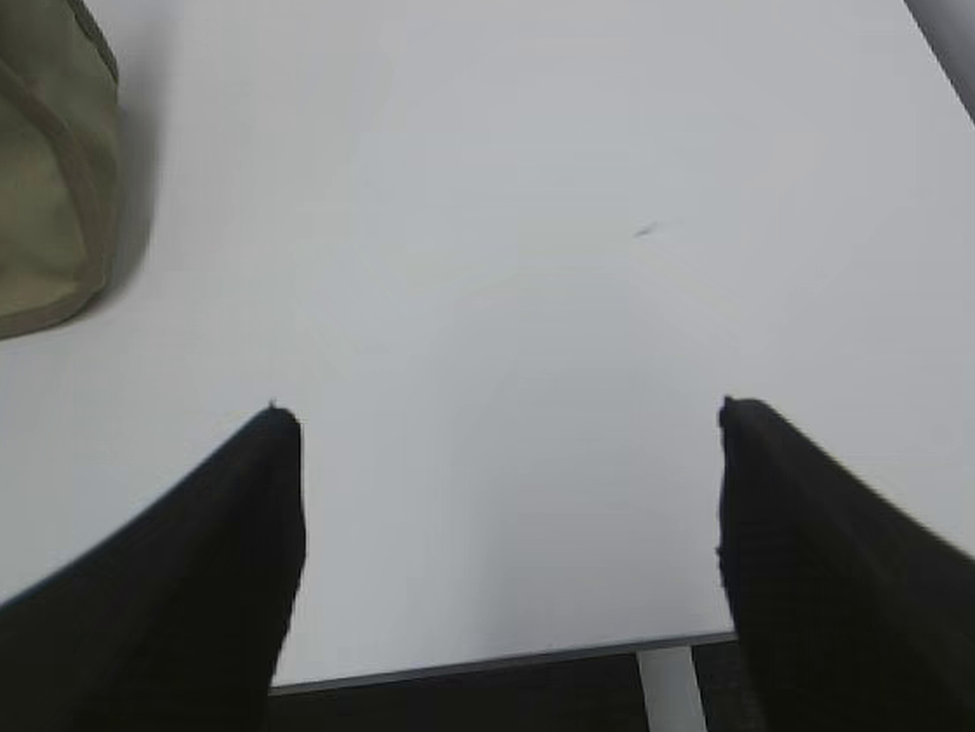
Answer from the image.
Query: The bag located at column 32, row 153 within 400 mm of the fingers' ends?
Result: Yes
